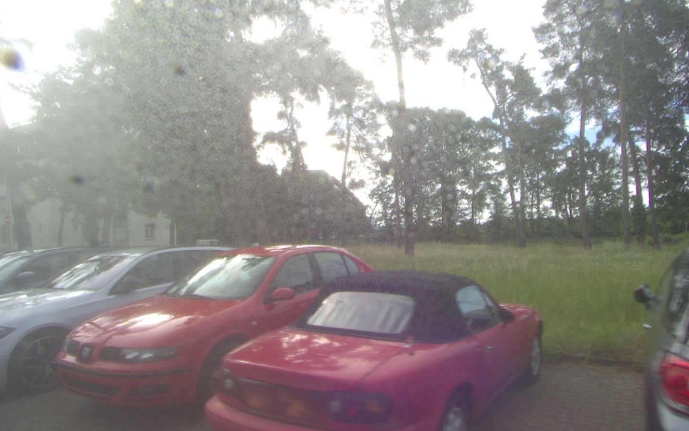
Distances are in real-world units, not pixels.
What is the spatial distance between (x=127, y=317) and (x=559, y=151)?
53880 millimetres

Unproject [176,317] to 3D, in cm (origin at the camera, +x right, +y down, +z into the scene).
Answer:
(-153, 90, 437)

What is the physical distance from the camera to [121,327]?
169 inches

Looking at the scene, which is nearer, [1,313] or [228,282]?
[1,313]

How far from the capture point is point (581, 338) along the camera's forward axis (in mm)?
5622

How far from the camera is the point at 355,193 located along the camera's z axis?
55.8 metres

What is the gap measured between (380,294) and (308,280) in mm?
3311

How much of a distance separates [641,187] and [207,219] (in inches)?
1511

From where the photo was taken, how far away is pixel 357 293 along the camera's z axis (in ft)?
11.8

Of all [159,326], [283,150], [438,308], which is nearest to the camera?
[438,308]

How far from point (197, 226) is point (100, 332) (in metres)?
24.6

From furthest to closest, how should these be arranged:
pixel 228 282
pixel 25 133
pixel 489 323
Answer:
pixel 25 133 → pixel 228 282 → pixel 489 323

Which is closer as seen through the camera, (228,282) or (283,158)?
(228,282)

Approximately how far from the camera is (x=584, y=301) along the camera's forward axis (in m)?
8.54

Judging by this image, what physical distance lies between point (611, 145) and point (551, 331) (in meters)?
48.1

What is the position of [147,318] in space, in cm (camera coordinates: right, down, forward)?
(-182, 91, 442)

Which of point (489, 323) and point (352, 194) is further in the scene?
point (352, 194)

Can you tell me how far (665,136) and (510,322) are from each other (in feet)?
154

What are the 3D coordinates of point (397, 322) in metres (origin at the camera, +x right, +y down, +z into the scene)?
(0.49, 0.96, 4.35)

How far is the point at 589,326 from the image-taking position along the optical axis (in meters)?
6.16

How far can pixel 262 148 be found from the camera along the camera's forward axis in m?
14.9

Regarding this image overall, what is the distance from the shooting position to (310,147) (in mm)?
15405

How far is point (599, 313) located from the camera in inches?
270
